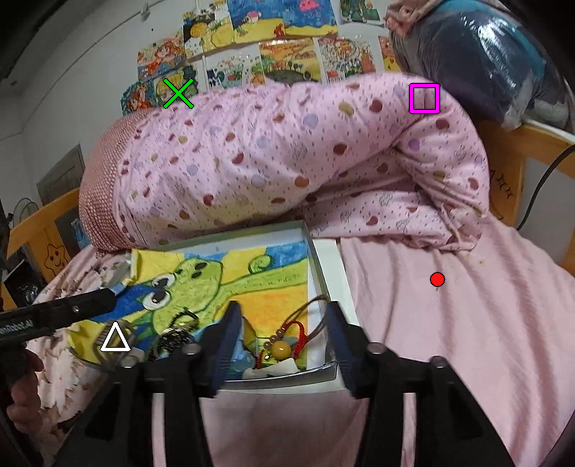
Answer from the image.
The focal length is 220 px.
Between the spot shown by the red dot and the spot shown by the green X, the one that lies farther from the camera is the spot shown by the green X.
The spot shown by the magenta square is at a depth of 19 centimetres.
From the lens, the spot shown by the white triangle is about 18 centimetres away.
